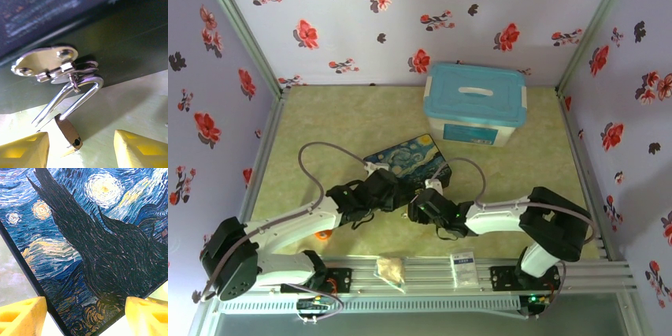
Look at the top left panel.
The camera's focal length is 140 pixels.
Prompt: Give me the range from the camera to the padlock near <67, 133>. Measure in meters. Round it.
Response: 0.10

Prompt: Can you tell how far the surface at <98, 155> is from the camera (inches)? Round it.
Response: 4

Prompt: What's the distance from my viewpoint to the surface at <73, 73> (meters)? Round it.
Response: 0.06

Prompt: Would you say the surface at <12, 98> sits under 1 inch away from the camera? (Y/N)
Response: N

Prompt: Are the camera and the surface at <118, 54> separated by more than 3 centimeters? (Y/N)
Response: Y

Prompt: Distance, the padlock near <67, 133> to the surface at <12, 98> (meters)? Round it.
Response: 0.05

